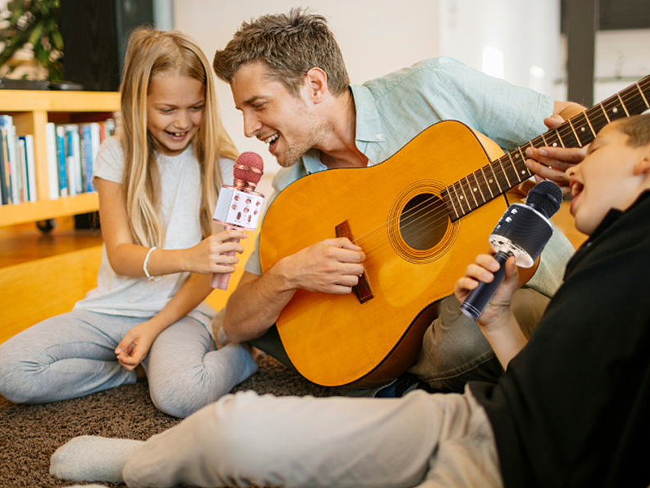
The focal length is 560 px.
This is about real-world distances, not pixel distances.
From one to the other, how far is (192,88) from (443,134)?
2.58 ft

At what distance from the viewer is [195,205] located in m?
1.78

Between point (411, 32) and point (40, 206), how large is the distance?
7.55 feet

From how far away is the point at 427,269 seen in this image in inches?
45.9

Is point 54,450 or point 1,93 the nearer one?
point 54,450

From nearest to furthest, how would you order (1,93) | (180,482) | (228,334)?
(180,482), (228,334), (1,93)

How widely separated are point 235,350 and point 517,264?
916 millimetres

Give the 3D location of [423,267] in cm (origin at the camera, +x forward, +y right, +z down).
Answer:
(118, 21, 5)

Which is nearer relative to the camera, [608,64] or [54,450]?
[54,450]

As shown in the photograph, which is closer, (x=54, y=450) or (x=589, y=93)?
(x=54, y=450)

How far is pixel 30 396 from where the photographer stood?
1464mm

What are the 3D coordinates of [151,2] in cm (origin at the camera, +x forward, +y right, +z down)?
(336, -103, -143)

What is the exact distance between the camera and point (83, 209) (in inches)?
101

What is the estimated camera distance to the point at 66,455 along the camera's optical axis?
1.12m

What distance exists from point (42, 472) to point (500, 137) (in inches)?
50.6

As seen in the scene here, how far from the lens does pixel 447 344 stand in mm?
1207

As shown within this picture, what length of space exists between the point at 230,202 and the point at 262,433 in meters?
0.58

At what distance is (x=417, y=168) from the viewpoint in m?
1.22

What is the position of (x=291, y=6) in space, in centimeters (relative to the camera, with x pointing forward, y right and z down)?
(356, -21, -150)

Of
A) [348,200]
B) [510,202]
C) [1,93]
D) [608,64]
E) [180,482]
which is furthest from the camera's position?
[608,64]

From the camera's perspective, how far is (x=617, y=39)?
5106 mm

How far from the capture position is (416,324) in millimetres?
1193

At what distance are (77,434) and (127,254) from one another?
1.61 ft
